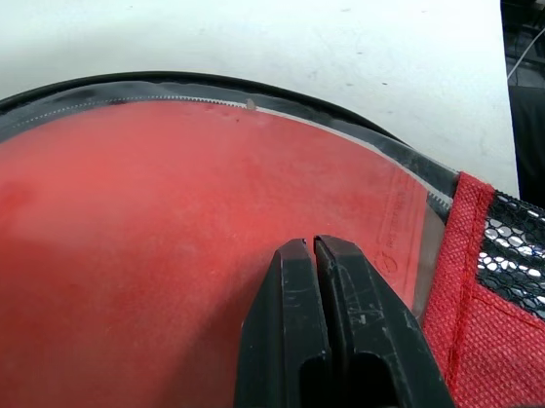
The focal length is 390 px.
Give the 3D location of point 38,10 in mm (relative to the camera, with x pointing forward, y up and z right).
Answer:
(231, 118, -142)

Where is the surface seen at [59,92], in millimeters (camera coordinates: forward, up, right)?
(153, 45, -85)

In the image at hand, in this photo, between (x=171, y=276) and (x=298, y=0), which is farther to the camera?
(x=298, y=0)

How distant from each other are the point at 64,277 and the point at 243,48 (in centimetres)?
17.3

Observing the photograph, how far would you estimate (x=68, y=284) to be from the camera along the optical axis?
0.099 metres

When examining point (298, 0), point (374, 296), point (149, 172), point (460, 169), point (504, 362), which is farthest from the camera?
point (298, 0)

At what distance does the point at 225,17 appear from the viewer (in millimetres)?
248

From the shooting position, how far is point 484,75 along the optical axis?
0.798 ft

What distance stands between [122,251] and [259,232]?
0.040 metres

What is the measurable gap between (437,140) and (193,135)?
0.404 feet

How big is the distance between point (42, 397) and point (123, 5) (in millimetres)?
238

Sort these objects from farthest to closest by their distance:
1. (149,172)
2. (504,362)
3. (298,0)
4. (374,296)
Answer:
(298,0), (149,172), (504,362), (374,296)

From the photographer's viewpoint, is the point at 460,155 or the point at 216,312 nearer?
the point at 216,312

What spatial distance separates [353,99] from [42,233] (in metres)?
0.160

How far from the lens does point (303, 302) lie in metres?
0.070

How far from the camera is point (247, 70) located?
21.4 cm

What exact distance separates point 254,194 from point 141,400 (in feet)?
0.221

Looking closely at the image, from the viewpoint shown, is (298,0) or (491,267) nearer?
(491,267)

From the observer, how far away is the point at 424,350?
0.062m

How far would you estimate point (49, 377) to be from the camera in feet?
0.287

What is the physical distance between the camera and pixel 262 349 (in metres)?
0.063

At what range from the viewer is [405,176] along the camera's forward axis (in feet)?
0.439

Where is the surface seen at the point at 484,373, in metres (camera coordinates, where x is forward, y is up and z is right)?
(0.094, -0.042, 0.053)
